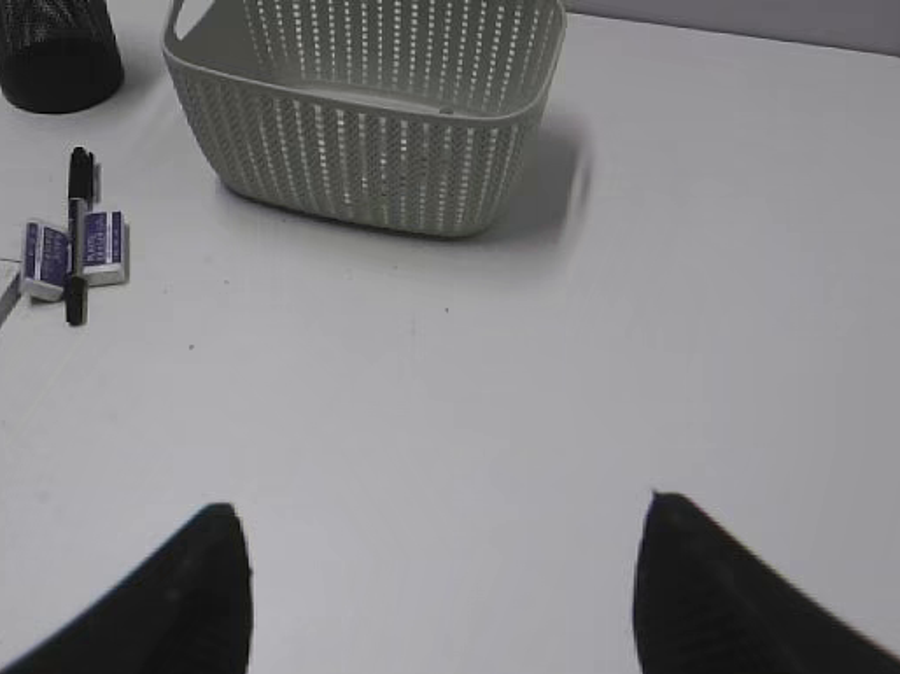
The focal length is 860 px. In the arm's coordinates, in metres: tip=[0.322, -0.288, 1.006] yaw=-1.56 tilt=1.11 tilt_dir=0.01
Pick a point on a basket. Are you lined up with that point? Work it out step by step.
Basket: at (366, 105)
Where the gripper would land, going straight down: below the picture
Error right in the picture ≈ -0.034 m
Error up in the picture ≈ 0.312 m
Picture right, in the arm's axes = (cos(yaw), sin(yaw)) = (cos(-1.56), sin(-1.56)) = (0.011, -1.000)
Picture up, in the arm's axes = (-sin(yaw), cos(yaw)) = (1.000, 0.011)
Move = error right × picture right + error up × picture up = -0.034 × (0.011, -1.000) + 0.312 × (1.000, 0.011) = (0.312, 0.037) m
Target = tip + move = (0.322, -0.288) + (0.312, 0.037) = (0.634, -0.251) m
Length of the move = √(0.312² + 0.037²) = 0.314 m
Lined up (within 0.02 m)? 0.314 ≥ 0.02, so no
